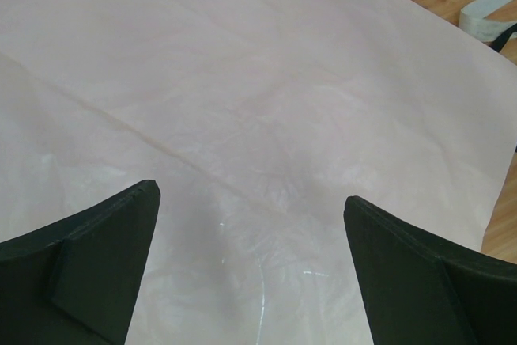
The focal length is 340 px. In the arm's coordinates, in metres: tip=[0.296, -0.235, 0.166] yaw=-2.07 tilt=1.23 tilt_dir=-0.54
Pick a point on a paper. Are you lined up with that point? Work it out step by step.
Paper: at (262, 85)
Spot straight below the gripper: (228, 241)
Offset right in the picture ~ 0.028 m
Offset up in the picture ~ 0.150 m
Picture right, in the arm's axes = (cos(yaw), sin(yaw)) = (cos(-2.07), sin(-2.07)) = (-0.479, -0.878)
Picture up, in the arm's axes = (-sin(yaw), cos(yaw)) = (0.878, -0.479)
Move = offset right * picture right + offset up * picture up = 0.028 * (-0.479, -0.878) + 0.150 * (0.878, -0.479) = (0.118, -0.096) m
Target = tip + move = (0.296, -0.235) + (0.118, -0.096) = (0.414, -0.331) m
Distance to move = sqrt(0.118**2 + (-0.096)**2) = 0.152 m
Lined up (within 0.02 m)? 0.152 >= 0.02, so no
